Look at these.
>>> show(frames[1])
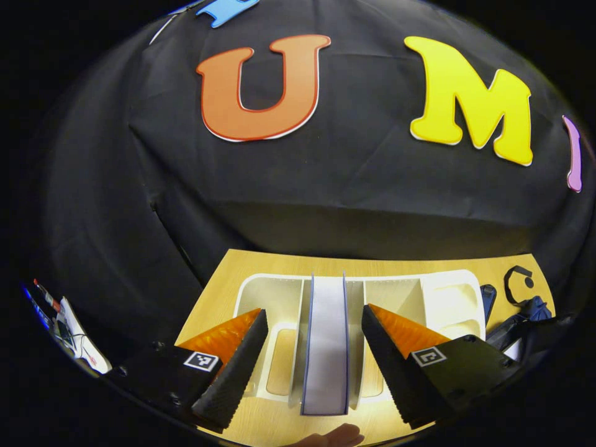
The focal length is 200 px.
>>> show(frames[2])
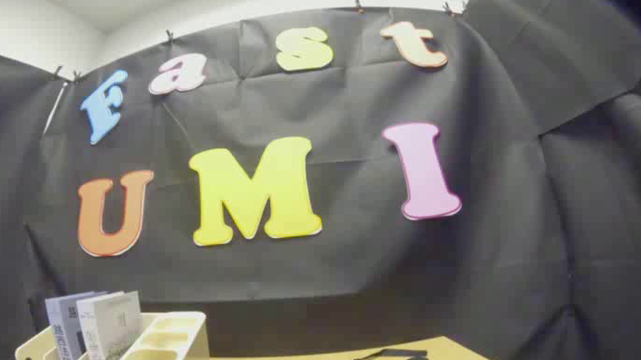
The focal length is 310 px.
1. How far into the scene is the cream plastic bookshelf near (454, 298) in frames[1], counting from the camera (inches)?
7.6 inches
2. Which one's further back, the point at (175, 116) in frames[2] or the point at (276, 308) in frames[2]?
The point at (175, 116) in frames[2]
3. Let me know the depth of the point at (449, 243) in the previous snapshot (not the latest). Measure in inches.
15.4 inches
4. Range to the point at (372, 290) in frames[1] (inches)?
9.4 inches
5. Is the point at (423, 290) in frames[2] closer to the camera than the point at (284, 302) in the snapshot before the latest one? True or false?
False
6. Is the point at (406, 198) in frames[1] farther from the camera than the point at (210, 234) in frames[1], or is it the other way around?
The point at (210, 234) in frames[1]
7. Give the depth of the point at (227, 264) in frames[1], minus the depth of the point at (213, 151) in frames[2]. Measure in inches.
-15.0 inches
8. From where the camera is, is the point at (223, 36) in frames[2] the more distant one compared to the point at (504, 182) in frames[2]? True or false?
True
